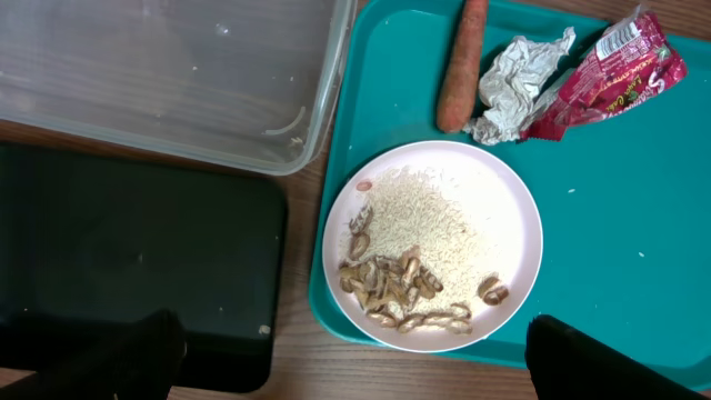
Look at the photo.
If the camera were centred on the glossy red wrapper near (633, 66) and should pan to centre the carrot near (458, 93), which pan direction would be an error, right or left?
right
Suppose the right side of the image were blacked out. Would the glossy red wrapper near (633, 66) be hidden?
yes
